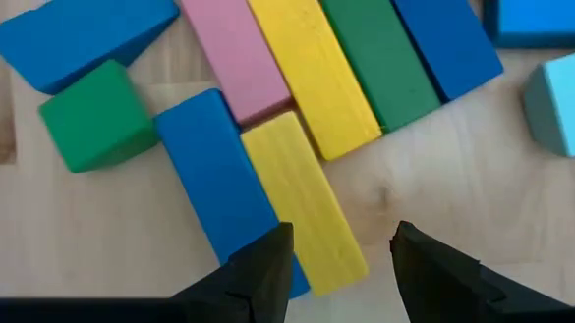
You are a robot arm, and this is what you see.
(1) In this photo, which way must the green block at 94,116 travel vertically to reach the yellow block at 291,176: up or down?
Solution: Down.
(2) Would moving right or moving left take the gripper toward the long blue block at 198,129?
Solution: Left.
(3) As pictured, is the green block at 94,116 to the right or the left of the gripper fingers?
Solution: Left.
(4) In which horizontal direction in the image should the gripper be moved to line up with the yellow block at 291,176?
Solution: Left.
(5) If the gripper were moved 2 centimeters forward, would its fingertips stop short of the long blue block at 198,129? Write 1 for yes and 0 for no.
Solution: 1
